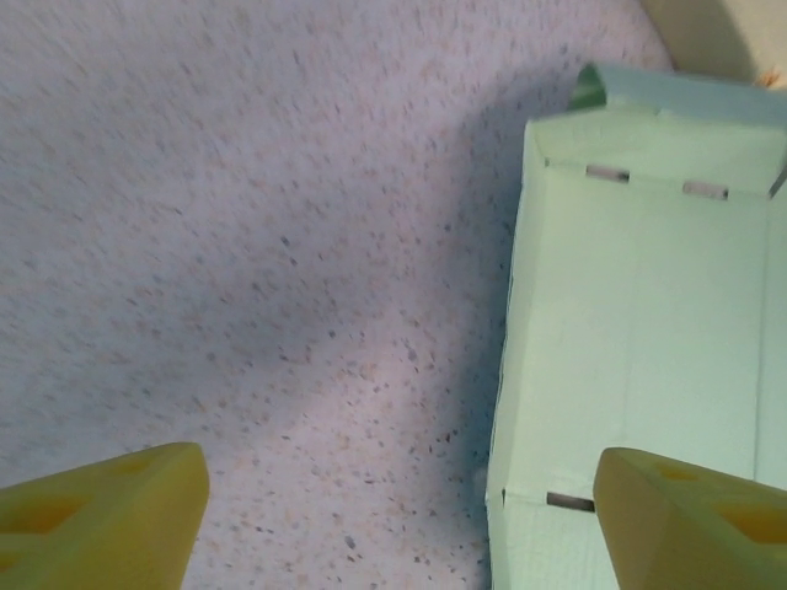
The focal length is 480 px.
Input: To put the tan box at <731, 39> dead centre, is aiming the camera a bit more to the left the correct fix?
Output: no
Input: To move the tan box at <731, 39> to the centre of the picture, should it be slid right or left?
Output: left
